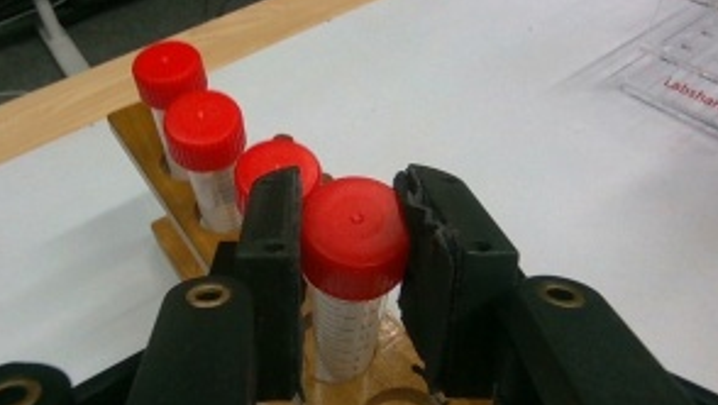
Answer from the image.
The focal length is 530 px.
- how far the point at (609, 328) from the tube at (352, 237)
Use a full sentence.
- The estimated distance from the tube at (352, 237) to the point at (609, 328) is 3.7 cm.
- From where this photo was taken, how far away is the point at (609, 328)? Tell me briefly.
- The point at (609, 328) sits 6.7 cm from the camera.
- Please compare the point at (23, 359) and the tube at (352, 237) and say which is nearer to the camera. Use a full sentence.
- Out of the point at (23, 359) and the tube at (352, 237), closest to the camera is the tube at (352, 237).
